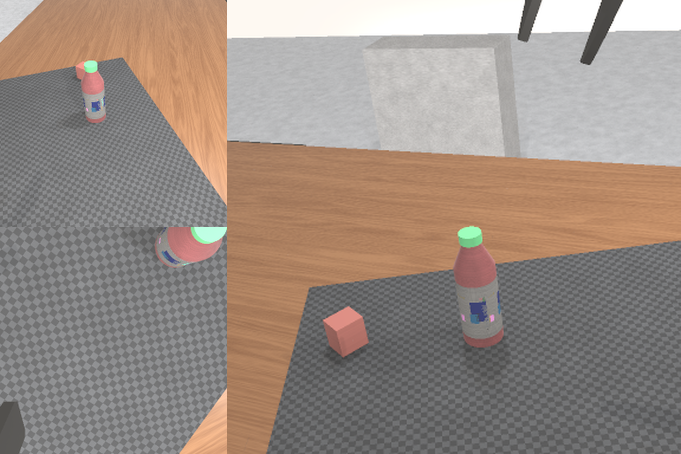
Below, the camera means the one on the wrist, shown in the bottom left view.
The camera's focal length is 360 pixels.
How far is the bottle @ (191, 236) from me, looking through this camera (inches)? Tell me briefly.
Along the camera's viewing axis, the bottle @ (191, 236) is 13.0 in out.
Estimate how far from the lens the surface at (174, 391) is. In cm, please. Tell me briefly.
The camera is separated from the surface at (174, 391) by 49.9 cm.
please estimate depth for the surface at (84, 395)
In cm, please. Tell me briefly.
The z-distance from the camera to the surface at (84, 395) is 49.7 cm.
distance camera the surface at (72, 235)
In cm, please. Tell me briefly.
The distance between the lens and the surface at (72, 235) is 46.8 cm.
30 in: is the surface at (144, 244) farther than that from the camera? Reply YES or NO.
NO.
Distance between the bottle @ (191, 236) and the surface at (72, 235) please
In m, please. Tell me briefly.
A straight line from the bottle @ (191, 236) to the surface at (72, 235) would be 0.189 m long.
